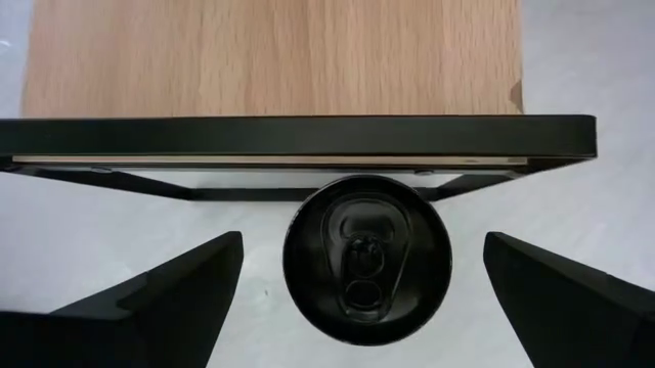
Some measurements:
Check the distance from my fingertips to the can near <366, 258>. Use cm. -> 0.5
